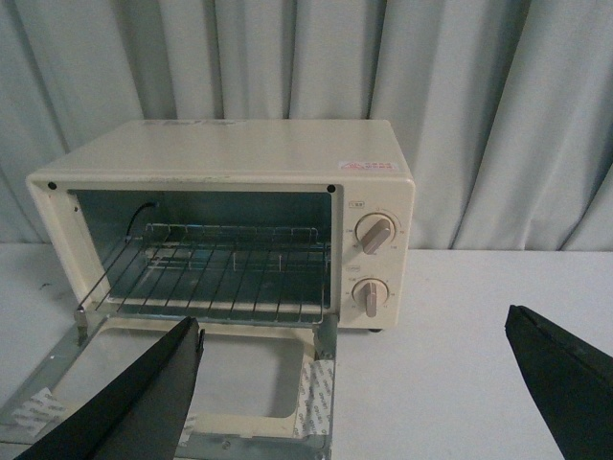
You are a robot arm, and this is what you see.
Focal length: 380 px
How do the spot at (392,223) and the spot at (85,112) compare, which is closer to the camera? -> the spot at (392,223)
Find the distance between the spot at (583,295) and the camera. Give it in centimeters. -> 50.8 cm
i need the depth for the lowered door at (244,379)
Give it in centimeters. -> 39.7 cm
